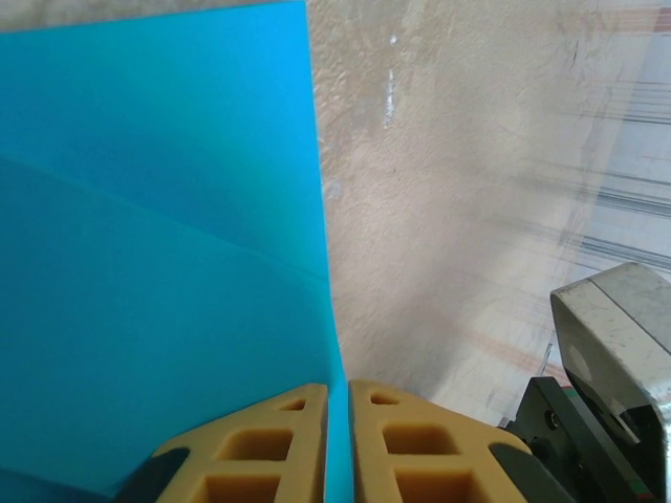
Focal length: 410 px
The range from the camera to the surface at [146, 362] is 6.1 cm.
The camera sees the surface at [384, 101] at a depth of 9.2 cm.
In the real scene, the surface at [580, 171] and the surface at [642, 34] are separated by 17.2 cm, point to point.
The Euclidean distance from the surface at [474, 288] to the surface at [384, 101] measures 12.9 cm.
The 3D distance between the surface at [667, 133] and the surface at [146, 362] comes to 65.0 cm.
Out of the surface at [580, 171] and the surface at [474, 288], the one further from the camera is the surface at [580, 171].
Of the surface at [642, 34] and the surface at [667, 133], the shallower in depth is the surface at [642, 34].
